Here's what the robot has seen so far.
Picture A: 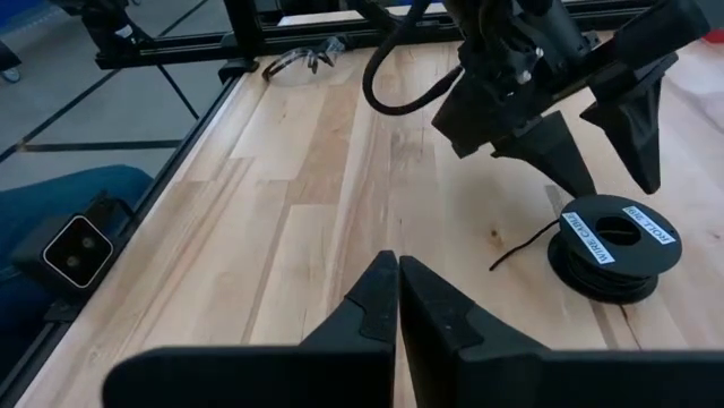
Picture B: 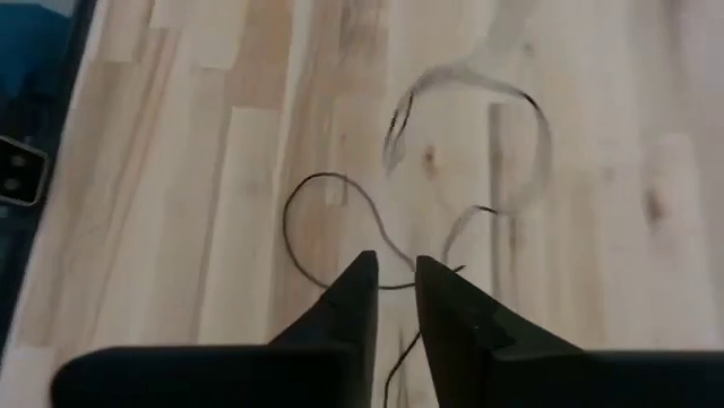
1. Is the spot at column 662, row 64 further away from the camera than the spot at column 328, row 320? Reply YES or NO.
YES
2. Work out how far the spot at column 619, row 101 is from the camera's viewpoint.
32.3 cm
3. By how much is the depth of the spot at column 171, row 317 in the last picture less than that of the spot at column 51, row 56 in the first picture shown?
270.6 cm
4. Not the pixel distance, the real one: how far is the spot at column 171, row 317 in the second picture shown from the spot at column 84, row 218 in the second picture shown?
11.0 cm
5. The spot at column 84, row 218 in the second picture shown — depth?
29.2 cm
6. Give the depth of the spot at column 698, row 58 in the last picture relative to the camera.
33.3 cm
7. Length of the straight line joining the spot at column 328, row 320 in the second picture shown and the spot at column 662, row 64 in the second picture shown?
41.3 cm
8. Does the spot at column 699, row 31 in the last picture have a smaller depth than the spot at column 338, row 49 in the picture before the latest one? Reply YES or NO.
YES
